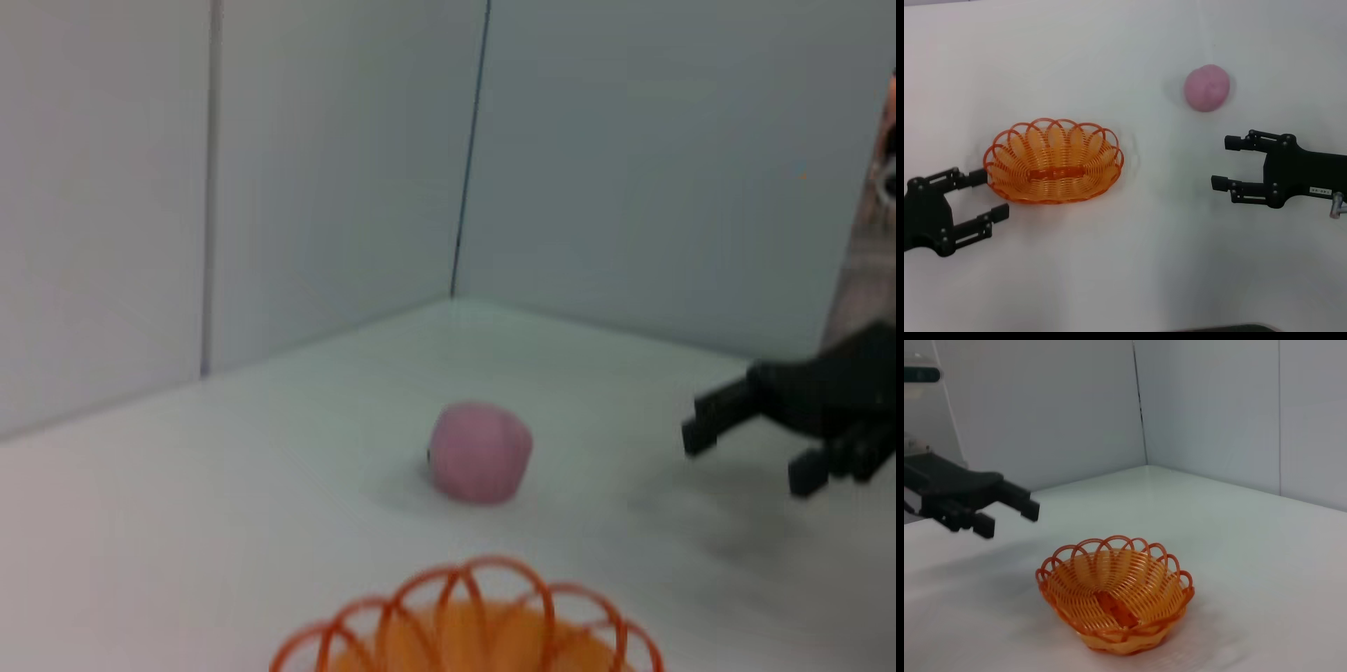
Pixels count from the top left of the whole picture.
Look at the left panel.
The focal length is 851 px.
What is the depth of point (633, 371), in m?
0.709
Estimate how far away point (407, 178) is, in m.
0.748
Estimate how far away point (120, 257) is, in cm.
49.7
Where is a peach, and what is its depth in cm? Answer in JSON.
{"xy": [481, 450], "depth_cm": 44.0}
